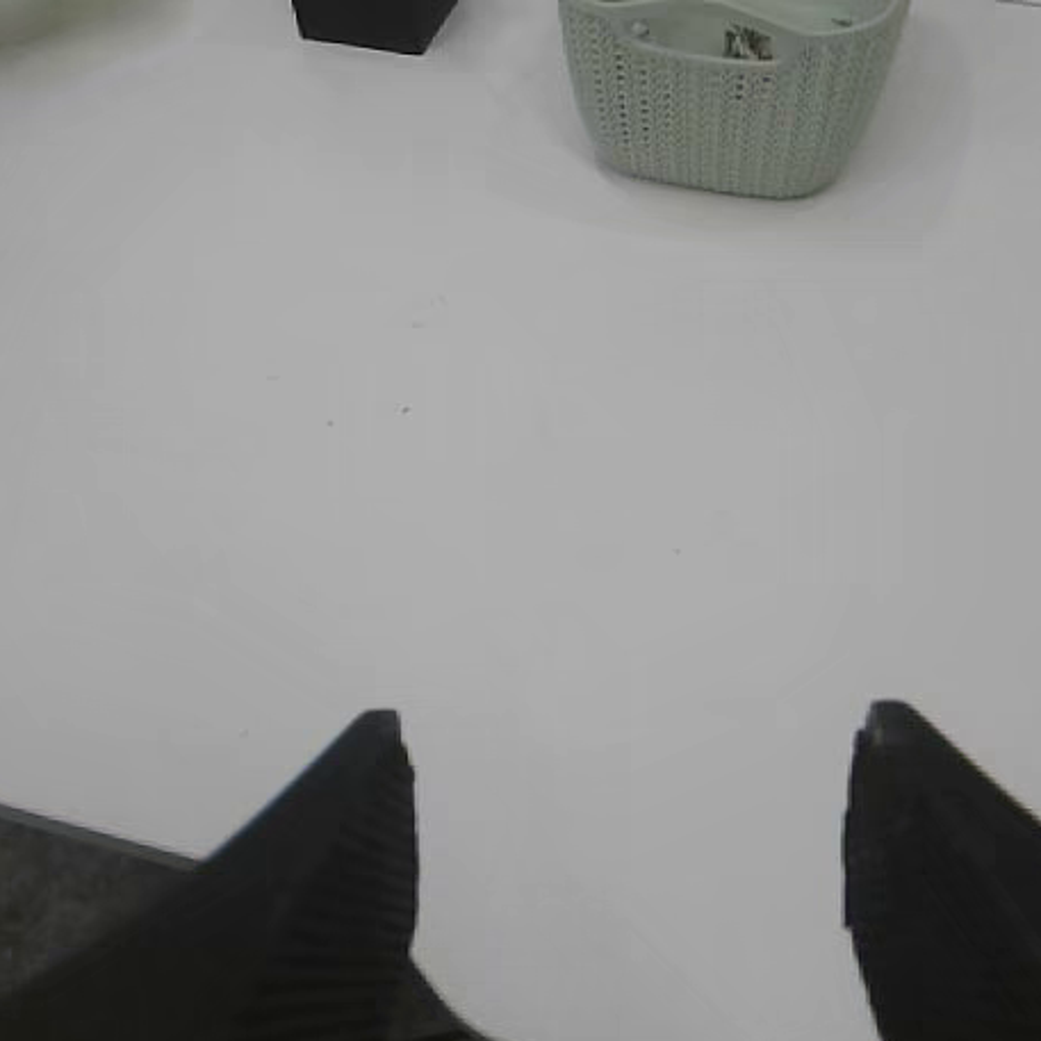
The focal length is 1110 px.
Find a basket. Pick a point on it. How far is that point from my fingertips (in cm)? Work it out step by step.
Where the fingertips would meet: pixel (624, 738), depth ≈ 12.1 cm
Basket: pixel (734, 96), depth ≈ 47.9 cm
Ahead = object depth − fingertip depth = 47.9 − 12.1 = 35.8 cm
Right of the fingertips ≈ 4.3 cm
Down from the fingertips ≈ -19.9 cm
Total distance = √(ahead² + right² + down²) = √(35.8² + 4.3² + (-19.9)²) = 41.2 cm
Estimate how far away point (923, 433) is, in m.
0.444
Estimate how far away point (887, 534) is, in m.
0.413
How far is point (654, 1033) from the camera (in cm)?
31.2
